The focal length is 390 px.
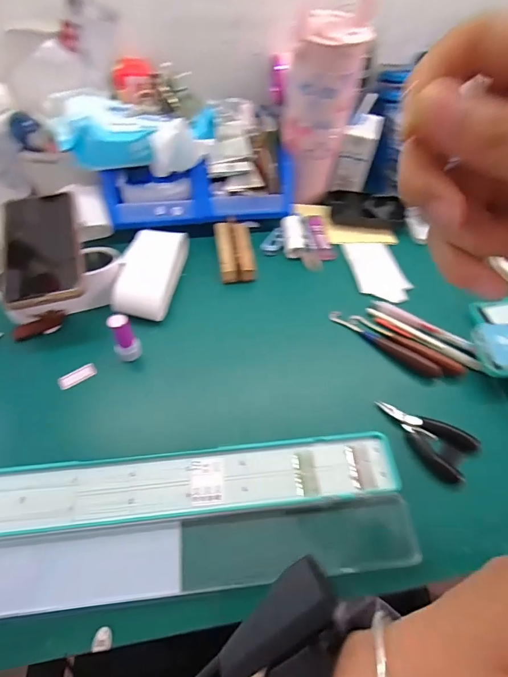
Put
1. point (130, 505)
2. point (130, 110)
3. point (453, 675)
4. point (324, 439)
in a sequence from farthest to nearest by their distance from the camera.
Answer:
1. point (130, 110)
2. point (324, 439)
3. point (130, 505)
4. point (453, 675)

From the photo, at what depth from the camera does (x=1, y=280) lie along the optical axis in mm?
404

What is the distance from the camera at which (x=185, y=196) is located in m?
0.508

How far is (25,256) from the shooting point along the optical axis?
614 mm

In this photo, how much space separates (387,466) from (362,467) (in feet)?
0.076

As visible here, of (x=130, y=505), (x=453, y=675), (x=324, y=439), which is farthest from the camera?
(x=324, y=439)

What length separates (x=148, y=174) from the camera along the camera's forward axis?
50.7 cm

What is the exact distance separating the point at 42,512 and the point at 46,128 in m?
0.429

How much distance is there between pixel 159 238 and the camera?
47.9 cm

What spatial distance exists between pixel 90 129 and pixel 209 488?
15.53 inches

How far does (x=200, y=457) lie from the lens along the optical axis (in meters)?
0.364

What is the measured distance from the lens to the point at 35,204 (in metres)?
0.545

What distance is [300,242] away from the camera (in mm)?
515

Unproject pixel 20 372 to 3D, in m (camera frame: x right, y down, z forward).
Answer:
(-0.257, 0.038, 0.431)

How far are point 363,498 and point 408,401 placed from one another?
0.424ft

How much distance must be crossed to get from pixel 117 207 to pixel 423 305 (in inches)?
15.82

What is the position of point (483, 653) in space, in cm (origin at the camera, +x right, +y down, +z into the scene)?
(10.2, 14.0, 17.4)

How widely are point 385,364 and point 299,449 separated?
0.148 metres

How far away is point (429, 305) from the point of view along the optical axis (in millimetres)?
477

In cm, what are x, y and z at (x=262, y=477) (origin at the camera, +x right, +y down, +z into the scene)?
(0.8, 12.7, 35.6)

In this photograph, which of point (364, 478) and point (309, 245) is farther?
point (309, 245)

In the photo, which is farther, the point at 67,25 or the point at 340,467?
the point at 67,25

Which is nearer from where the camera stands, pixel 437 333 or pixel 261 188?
pixel 437 333
